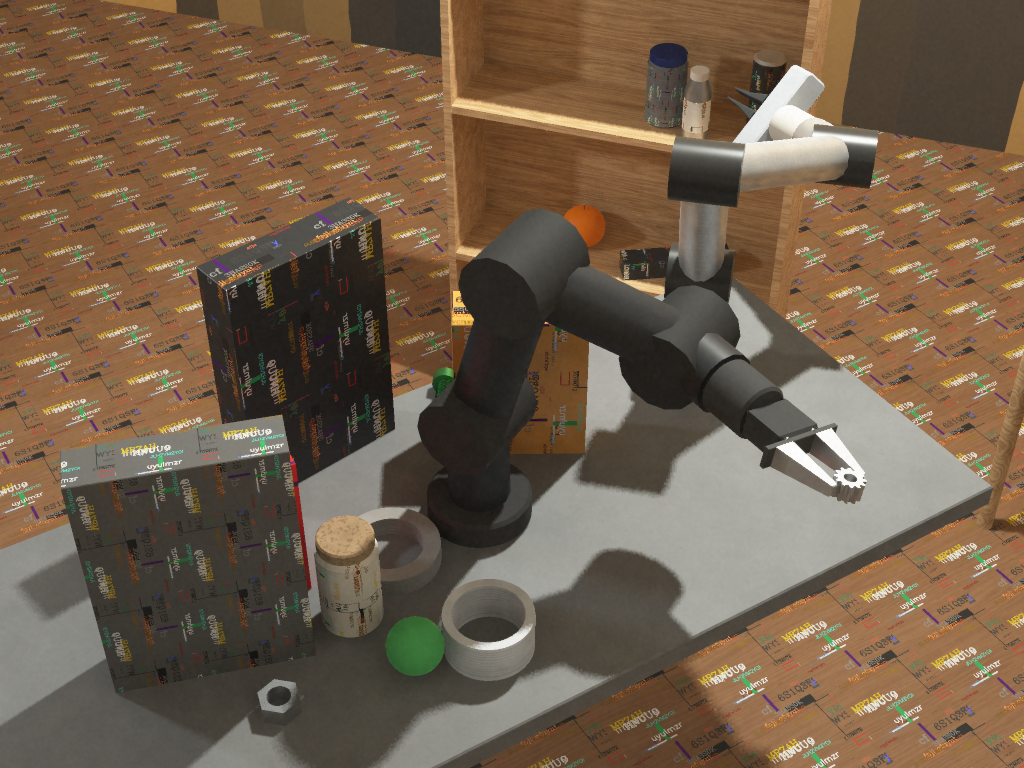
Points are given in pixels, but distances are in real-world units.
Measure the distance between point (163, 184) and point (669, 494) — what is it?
2120 millimetres

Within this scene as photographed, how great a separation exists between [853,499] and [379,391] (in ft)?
2.012

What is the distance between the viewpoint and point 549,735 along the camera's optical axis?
231.1 centimetres

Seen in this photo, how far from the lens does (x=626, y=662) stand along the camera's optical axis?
1.545 meters

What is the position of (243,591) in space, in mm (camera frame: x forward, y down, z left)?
(1468, 202, 262)

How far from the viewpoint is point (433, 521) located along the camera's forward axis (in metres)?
1.678

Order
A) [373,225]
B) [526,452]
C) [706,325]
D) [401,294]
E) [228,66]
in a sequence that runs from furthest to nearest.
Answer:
[228,66] → [401,294] → [526,452] → [373,225] → [706,325]

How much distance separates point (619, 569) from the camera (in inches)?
64.72

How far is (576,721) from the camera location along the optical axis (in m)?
2.331

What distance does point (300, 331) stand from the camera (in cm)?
162.6

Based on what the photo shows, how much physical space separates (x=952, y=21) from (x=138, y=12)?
7.170 feet

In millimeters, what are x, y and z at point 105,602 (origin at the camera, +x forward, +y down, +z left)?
(1432, 208, 387)

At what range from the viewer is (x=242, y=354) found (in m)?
1.584

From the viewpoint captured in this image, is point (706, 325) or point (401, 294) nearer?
point (706, 325)

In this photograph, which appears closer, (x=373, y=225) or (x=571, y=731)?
(x=373, y=225)

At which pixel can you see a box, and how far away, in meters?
(191, 551), 1.417 meters

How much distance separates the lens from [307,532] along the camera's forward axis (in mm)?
1688

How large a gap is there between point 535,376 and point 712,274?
255mm
